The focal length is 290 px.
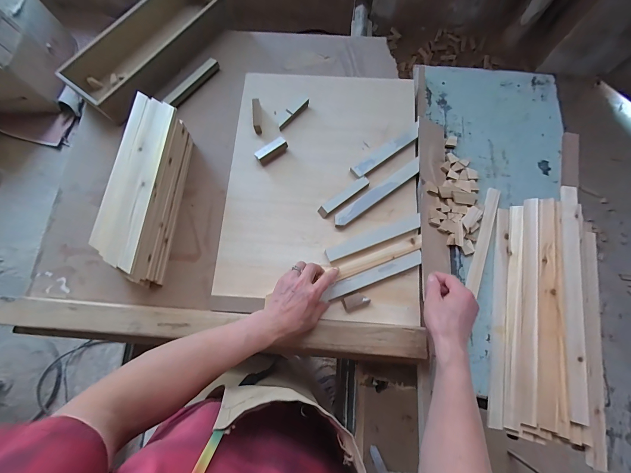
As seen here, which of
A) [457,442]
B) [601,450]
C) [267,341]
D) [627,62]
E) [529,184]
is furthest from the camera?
[627,62]

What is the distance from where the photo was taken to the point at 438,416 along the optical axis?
40.4 centimetres

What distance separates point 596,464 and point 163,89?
3.844 feet

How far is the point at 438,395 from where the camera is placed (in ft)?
1.38

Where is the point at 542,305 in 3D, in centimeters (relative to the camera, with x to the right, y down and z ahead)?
(45.6, 13.9, 57.5)

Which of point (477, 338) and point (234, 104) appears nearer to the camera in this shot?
point (477, 338)

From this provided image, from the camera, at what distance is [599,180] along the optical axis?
170.2 centimetres

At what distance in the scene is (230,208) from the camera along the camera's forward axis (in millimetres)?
635

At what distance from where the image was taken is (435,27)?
5.877ft

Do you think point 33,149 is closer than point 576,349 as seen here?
No

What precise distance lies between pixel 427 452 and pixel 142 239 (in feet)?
1.91

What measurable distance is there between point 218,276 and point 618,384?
1.97 meters

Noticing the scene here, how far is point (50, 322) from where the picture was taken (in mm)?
562

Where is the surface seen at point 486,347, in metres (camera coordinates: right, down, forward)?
(0.354, 0.231, 0.594)

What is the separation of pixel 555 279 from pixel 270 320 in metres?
0.57

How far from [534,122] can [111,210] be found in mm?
990

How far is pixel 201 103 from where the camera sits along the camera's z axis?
0.71m

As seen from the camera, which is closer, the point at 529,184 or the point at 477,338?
the point at 477,338

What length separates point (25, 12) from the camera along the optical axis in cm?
141.6

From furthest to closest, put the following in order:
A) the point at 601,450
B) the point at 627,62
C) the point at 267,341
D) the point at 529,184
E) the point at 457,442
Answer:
the point at 627,62
the point at 529,184
the point at 601,450
the point at 267,341
the point at 457,442

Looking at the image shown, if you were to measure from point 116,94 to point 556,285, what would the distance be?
1034 mm

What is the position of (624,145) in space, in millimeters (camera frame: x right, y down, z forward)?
(1789, -526, 1658)

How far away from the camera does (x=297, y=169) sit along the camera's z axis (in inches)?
25.84
